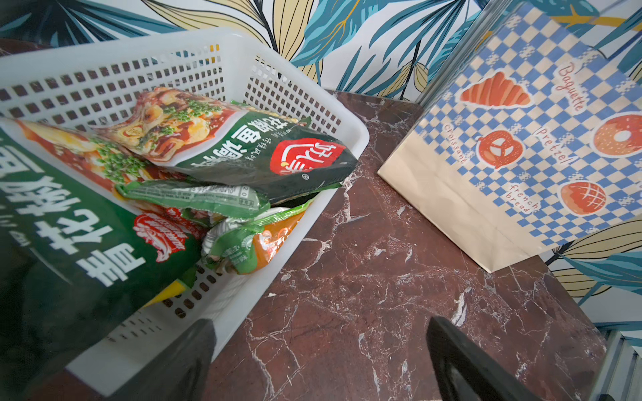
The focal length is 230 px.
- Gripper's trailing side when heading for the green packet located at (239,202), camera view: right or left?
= right
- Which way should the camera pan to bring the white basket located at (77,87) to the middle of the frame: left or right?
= left
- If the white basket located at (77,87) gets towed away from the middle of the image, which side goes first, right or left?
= left
